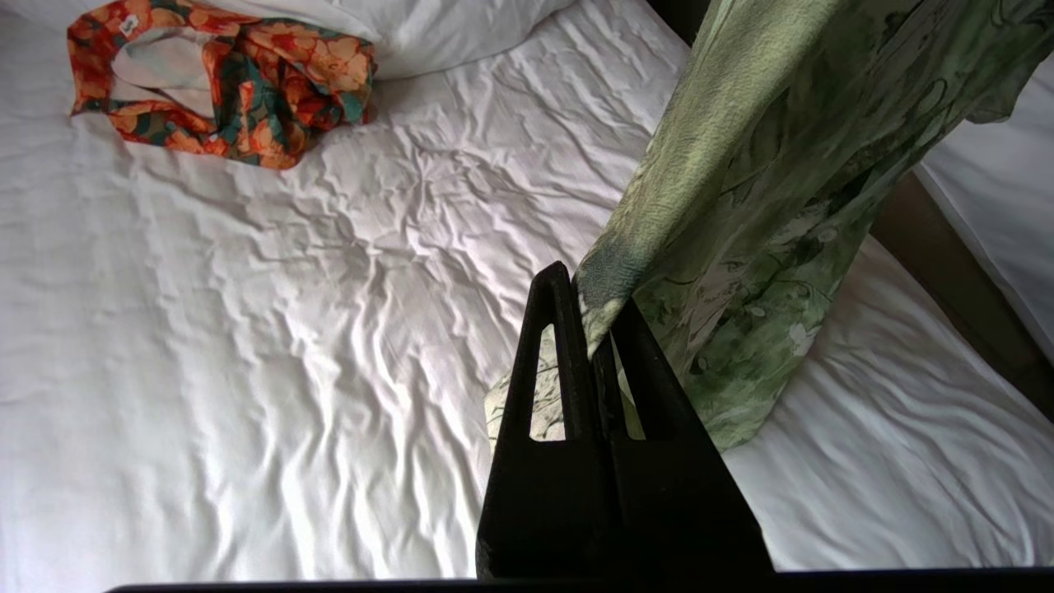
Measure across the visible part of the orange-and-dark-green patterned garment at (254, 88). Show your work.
Real span ≈ 45.2 cm
Endpoints: (70, 53), (369, 110)
Span in the image = √((369 - 70)² + (110 - 53)²) = 304 px
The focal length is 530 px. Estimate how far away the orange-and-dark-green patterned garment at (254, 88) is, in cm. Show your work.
Depth = focal length × real span / span in the image = 530 × 45.2 / 304 = 78.8 cm
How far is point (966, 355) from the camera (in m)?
0.689
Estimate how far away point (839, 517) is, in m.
0.572
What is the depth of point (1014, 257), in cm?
108.9
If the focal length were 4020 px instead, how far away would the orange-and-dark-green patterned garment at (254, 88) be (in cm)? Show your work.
Depth = focal length × real span / span in the image = 4020 × 45.2 / 304 = 597.7 cm
